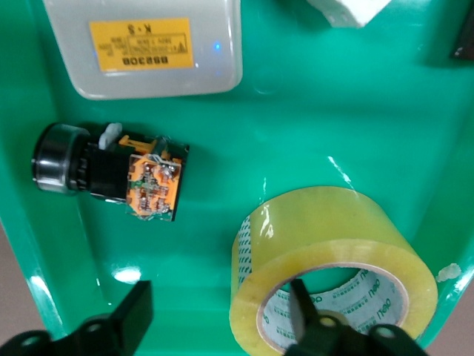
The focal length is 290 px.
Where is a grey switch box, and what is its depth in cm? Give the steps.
Location: (147, 44)
Opposite edges: (59, 49), (241, 49)
Apparent size = 241 - 59 = 182 px
True size ≈ 5.6 cm
Depth = focal length · true size / apparent size = 290 · 5.6 / 182 = 8.9 cm
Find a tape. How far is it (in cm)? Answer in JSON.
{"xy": [326, 245], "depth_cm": 13.3}
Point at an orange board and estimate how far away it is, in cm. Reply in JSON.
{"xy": [154, 184], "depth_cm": 13.7}
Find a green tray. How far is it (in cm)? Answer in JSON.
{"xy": [296, 112], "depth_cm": 15.0}
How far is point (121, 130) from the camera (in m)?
0.147
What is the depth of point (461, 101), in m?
0.147
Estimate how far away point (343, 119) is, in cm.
15.1
